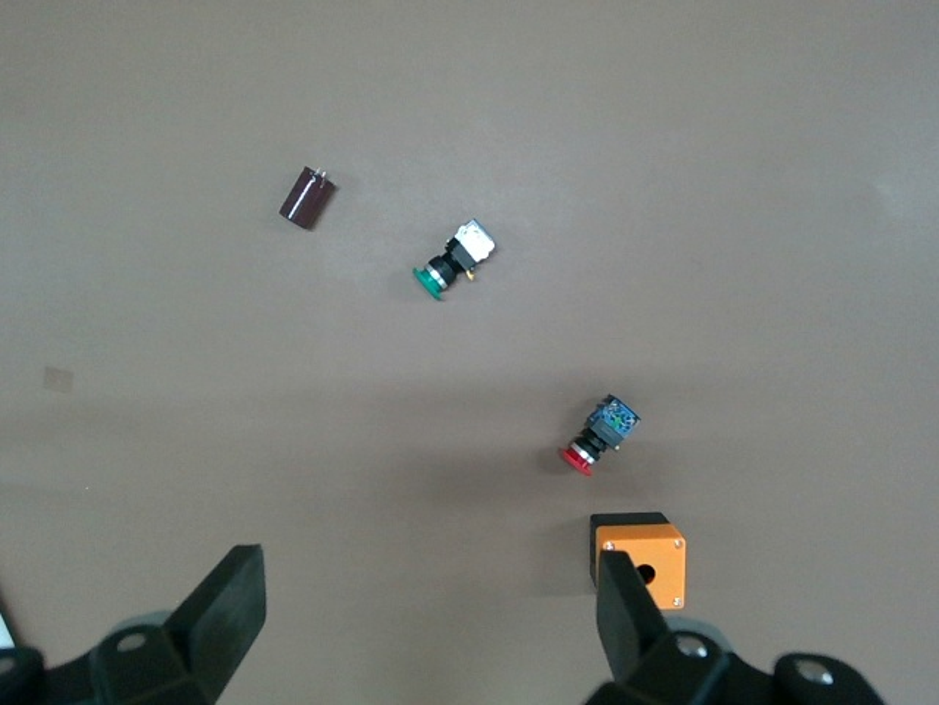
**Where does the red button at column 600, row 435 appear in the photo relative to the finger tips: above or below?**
above

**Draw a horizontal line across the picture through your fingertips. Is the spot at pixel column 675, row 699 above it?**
no

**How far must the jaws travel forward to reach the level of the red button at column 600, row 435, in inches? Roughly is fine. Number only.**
15

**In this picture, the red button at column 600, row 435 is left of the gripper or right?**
right

